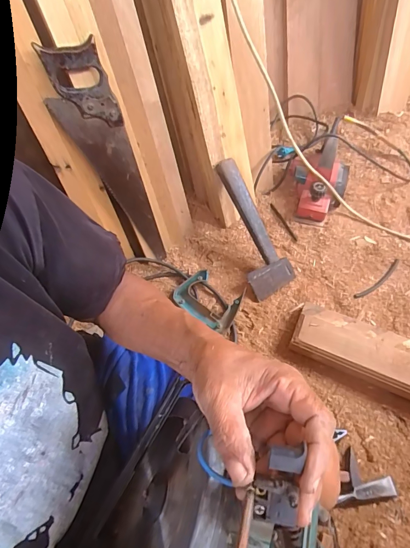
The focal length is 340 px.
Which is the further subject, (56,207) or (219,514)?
(56,207)

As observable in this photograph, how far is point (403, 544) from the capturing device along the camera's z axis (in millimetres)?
610

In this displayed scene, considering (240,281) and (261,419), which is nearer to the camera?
(261,419)

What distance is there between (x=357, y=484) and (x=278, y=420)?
52.6 centimetres

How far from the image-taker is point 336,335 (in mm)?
753

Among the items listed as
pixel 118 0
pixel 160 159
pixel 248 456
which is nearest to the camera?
pixel 248 456

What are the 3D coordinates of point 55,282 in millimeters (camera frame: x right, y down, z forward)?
(-144, 8, 332)

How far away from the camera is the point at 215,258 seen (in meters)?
0.902

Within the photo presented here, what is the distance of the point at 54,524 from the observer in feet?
1.144

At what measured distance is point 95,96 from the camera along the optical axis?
0.572 meters

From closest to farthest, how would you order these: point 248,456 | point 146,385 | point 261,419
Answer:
1. point 248,456
2. point 261,419
3. point 146,385

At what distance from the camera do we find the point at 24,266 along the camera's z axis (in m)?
0.285

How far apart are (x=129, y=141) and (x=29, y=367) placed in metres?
0.492

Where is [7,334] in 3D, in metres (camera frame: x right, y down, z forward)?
(-0.161, 0.049, 0.280)

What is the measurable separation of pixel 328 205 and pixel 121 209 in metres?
0.554

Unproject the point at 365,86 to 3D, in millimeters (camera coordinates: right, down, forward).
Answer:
(546, -635, 1164)

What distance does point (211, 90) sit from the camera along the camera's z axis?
29.01 inches

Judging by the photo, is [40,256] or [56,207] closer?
[40,256]

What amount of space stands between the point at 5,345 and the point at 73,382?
12.5cm

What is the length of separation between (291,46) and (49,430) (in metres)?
1.217

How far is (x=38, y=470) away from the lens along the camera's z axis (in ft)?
1.086

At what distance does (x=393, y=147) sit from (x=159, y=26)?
2.579 feet

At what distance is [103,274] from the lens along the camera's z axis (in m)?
0.396
